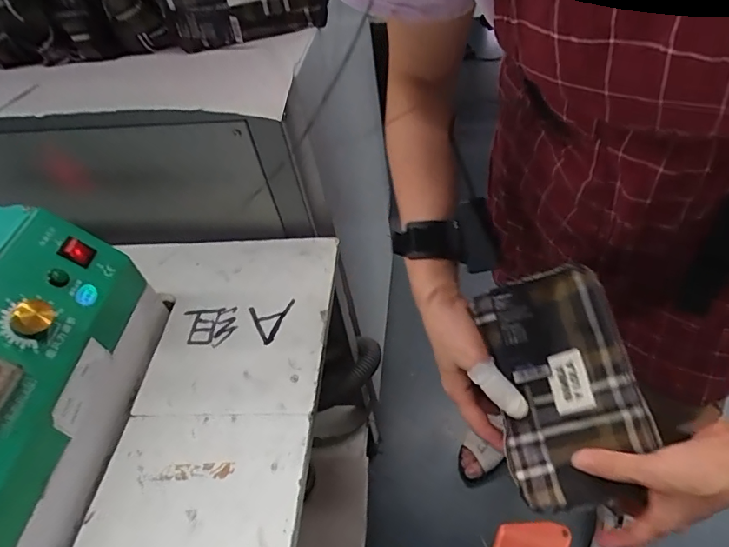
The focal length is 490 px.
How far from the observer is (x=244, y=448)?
1.687ft

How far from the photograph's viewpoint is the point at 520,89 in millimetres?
498

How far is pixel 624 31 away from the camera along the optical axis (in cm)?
25.4

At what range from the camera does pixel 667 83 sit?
263mm

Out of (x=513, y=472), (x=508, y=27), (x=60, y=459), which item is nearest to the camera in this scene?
(x=508, y=27)

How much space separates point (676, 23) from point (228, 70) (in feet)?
1.836

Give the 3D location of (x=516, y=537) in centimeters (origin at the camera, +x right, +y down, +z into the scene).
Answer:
(11.5, 19.7, 36.4)

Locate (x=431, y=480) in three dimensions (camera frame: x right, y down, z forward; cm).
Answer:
(15.9, 48.1, 114.6)

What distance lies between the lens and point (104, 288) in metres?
0.551

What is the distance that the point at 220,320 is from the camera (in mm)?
628

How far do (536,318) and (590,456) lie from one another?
0.124 meters

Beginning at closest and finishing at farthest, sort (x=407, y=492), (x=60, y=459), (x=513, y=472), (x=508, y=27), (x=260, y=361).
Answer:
(x=508, y=27) < (x=513, y=472) < (x=60, y=459) < (x=260, y=361) < (x=407, y=492)

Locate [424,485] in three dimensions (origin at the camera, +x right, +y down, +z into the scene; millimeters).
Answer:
(142, 492, 1143)

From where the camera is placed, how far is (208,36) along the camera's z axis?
62.1 cm

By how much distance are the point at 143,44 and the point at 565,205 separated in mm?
569

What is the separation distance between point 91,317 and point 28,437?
0.405ft

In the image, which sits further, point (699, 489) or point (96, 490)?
point (96, 490)

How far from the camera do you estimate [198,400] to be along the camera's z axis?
22.09 inches

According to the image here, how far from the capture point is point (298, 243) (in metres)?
0.699

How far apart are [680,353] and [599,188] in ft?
0.896

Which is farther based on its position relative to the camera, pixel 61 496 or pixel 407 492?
pixel 407 492

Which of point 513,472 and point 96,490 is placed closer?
point 513,472

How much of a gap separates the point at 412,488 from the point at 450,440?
0.460ft
